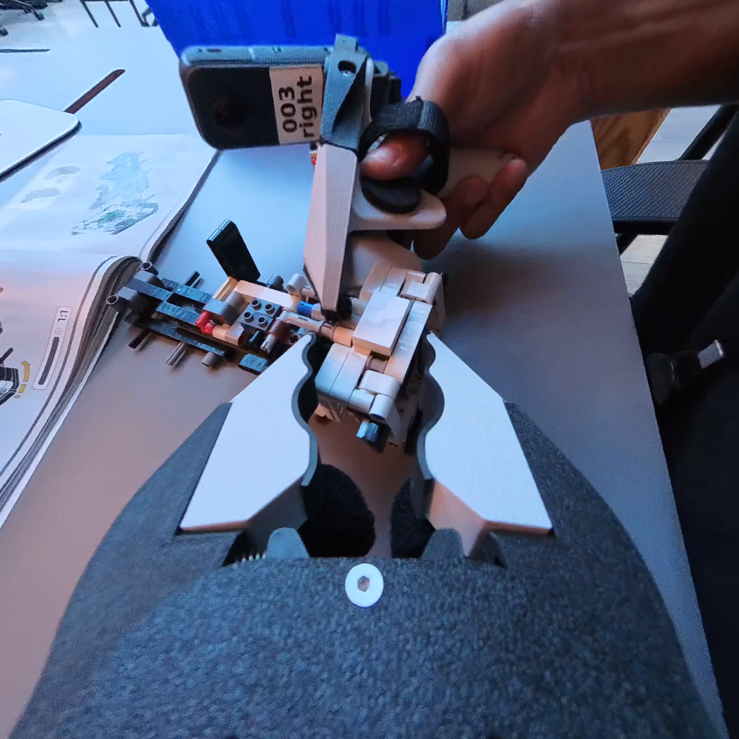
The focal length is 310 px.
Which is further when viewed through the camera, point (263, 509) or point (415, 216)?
point (415, 216)

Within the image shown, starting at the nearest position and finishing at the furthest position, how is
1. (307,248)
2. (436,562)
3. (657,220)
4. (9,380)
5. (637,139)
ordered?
(436,562)
(307,248)
(9,380)
(657,220)
(637,139)

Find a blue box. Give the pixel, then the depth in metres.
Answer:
(300, 24), 0.299 metres

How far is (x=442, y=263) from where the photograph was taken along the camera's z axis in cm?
22.8

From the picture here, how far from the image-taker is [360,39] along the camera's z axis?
303 millimetres

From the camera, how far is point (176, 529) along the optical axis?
2.41 inches

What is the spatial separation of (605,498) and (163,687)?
180mm

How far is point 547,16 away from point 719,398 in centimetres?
19.7

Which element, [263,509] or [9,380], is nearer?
[263,509]

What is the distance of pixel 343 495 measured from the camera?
15.7 cm

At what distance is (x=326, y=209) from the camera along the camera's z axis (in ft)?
0.386

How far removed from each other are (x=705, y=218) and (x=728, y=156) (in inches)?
1.41

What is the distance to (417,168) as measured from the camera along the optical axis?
0.474 feet

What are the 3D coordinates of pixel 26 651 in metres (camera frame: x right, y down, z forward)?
(-0.151, 0.124, 0.136)

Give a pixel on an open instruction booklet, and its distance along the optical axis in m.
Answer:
[80, 208], 0.280 m

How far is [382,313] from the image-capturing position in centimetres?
12.8

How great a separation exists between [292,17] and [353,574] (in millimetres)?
448

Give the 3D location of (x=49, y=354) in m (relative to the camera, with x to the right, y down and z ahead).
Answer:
(-0.205, -0.010, 0.199)

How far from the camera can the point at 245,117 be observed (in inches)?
7.30
